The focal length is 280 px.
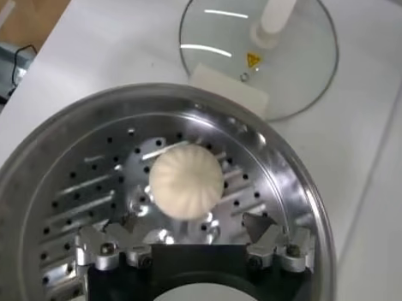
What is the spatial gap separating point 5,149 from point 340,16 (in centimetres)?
63.0

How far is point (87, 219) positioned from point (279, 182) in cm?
20.5

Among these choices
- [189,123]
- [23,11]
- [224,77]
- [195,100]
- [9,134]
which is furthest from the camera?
[23,11]

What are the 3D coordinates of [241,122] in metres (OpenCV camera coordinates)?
(0.036, -0.025, 0.261)

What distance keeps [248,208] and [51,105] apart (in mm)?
356

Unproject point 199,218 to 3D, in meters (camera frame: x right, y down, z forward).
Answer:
(-0.002, 0.073, 0.303)

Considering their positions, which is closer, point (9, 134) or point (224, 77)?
point (224, 77)

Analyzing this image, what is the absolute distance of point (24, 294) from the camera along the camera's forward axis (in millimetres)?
261

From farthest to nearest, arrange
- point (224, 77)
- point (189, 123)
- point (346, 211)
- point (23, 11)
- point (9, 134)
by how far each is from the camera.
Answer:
point (23, 11)
point (346, 211)
point (9, 134)
point (189, 123)
point (224, 77)

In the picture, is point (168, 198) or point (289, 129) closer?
point (168, 198)

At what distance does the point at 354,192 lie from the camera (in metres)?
0.483

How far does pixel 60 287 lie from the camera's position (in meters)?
0.272

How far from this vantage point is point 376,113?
0.511 m

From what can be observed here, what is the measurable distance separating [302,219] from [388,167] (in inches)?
12.44

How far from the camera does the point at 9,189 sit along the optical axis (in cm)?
22.7

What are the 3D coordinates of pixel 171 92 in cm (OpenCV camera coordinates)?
(-2.7, -5.2, 25.1)

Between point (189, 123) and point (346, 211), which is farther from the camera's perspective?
point (346, 211)

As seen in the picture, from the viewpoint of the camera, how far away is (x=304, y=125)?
1.617 feet

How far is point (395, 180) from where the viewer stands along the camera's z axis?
479 mm

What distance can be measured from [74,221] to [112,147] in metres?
0.088

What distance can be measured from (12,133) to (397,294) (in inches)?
26.13

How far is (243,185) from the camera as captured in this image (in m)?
0.314

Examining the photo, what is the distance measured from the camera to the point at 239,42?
50.4 cm
